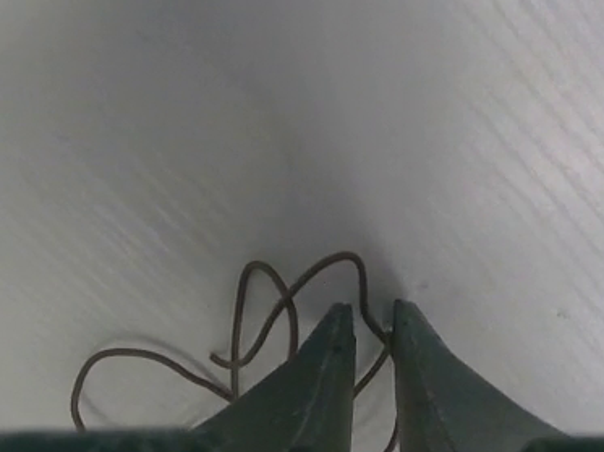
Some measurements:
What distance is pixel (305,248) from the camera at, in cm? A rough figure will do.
That's 14 cm.

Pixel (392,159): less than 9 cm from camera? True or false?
false

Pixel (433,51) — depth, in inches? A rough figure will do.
That's 5 in.

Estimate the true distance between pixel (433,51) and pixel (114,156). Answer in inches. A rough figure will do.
About 3 in.

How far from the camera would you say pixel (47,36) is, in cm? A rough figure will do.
Depth: 13 cm.

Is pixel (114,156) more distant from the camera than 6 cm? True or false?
true

